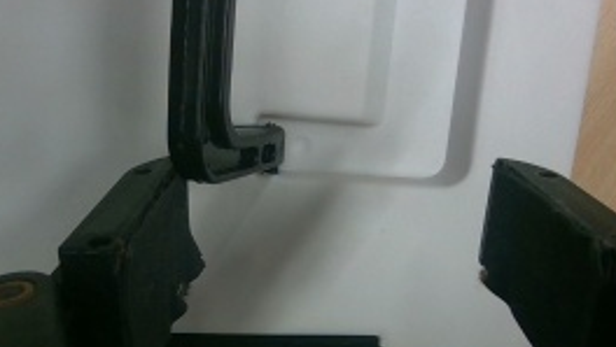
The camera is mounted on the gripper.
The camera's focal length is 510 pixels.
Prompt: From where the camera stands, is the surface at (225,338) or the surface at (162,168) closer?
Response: the surface at (162,168)

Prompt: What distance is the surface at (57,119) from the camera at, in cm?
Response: ~12 centimetres

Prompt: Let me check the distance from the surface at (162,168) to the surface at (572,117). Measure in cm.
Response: ~11 centimetres

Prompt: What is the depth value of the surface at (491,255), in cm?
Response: ~10 centimetres

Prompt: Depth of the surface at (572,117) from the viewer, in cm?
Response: ~14 centimetres

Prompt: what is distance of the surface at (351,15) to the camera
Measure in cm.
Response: ~13 centimetres

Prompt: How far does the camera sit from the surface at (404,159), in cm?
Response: ~14 centimetres

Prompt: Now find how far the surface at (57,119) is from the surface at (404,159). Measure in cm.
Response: ~9 centimetres

